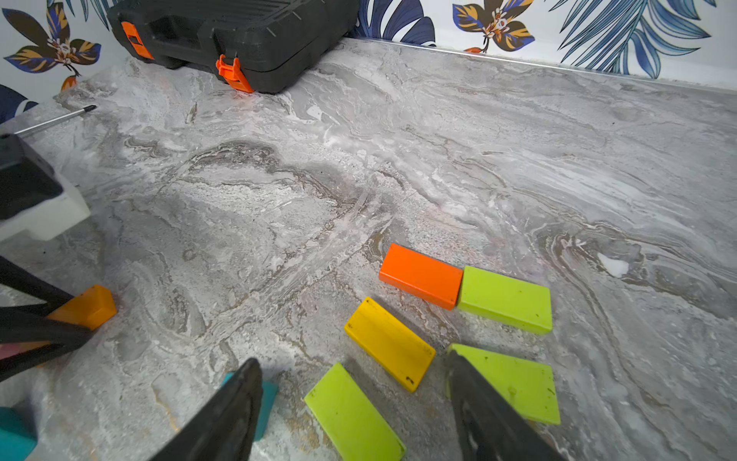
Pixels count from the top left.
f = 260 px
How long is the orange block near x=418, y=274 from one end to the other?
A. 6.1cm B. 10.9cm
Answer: A.
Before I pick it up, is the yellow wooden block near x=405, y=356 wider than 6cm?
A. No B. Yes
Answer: A.
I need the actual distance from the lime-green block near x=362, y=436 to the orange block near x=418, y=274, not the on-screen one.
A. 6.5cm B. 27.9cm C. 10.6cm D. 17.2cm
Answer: C.
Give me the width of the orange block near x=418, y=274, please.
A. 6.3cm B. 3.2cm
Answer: B.
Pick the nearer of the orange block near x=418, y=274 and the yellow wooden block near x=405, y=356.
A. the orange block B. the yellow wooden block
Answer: B.
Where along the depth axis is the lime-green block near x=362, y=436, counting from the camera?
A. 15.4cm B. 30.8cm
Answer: A.
